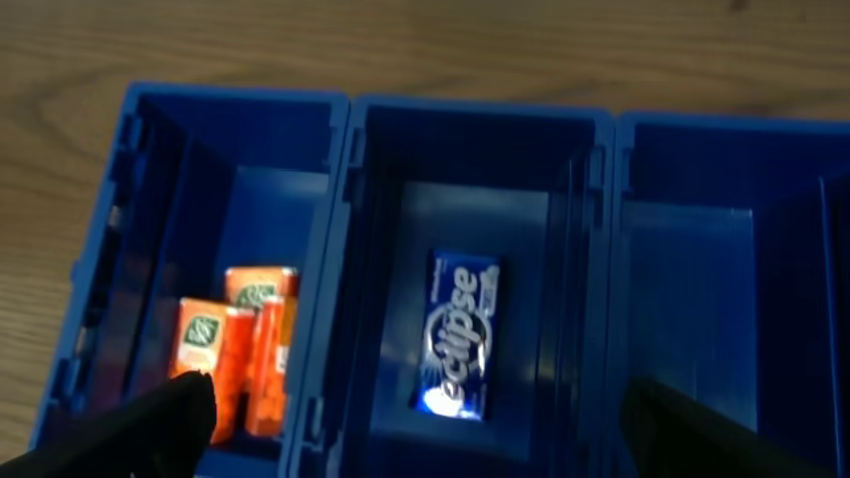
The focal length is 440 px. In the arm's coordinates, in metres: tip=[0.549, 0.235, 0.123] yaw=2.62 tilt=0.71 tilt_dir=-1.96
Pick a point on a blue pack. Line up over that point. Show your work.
Blue pack: at (457, 331)
Going straight down, the gripper lands at: (450, 356)
Gap right in the picture ≈ 0.003 m
Gap up in the picture ≈ 0.012 m
Picture right, in the arm's axes = (cos(yaw), sin(yaw)) = (cos(2.62), sin(2.62)) = (-0.867, 0.498)
Picture up, in the arm's axes = (-sin(yaw), cos(yaw)) = (-0.498, -0.867)
Move = gap right * picture right + gap up * picture up = 0.003 * (-0.867, 0.498) + 0.012 * (-0.498, -0.867) = (-0.009, -0.009) m
New position = tip + move = (0.549, 0.235) + (-0.009, -0.009) = (0.540, 0.226) m
Length of the move = sqrt((-0.009)^2 + (-0.009)^2) = 0.013 m
Already lined up (within 0.02 m)? 0.013 < 0.02, so yes
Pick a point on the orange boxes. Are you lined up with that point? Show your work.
Orange boxes: at (238, 348)
Going straight down, the gripper lands at: (450, 356)
Gap right in the picture ≈ -0.101 m
Gap up in the picture ≈ 0.001 m
Picture right, in the arm's axes = (cos(yaw), sin(yaw)) = (cos(2.62), sin(2.62)) = (-0.867, 0.498)
Picture up, in the arm's axes = (-sin(yaw), cos(yaw)) = (-0.498, -0.867)
Move = gap right * picture right + gap up * picture up = -0.101 * (-0.867, 0.498) + 0.001 * (-0.498, -0.867) = (0.087, -0.051) m
New position = tip + move = (0.549, 0.235) + (0.087, -0.051) = (0.636, 0.184) m
Length of the move = sqrt(0.087^2 + (-0.051)^2) = 0.101 m
Lined up (within 0.02 m)? 0.101 >= 0.02, so no
